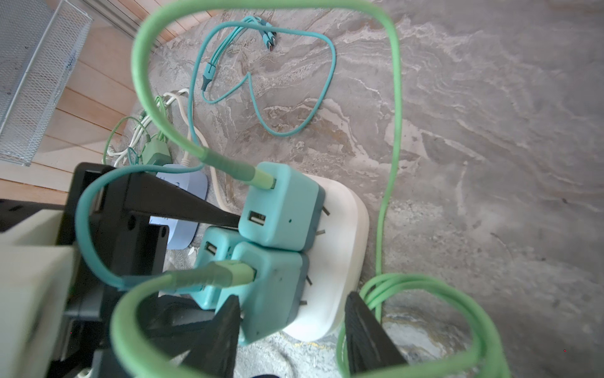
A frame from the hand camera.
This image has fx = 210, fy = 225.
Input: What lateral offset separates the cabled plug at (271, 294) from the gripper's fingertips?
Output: 0.6cm left
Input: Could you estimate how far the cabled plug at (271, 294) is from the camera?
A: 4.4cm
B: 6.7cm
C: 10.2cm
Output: C
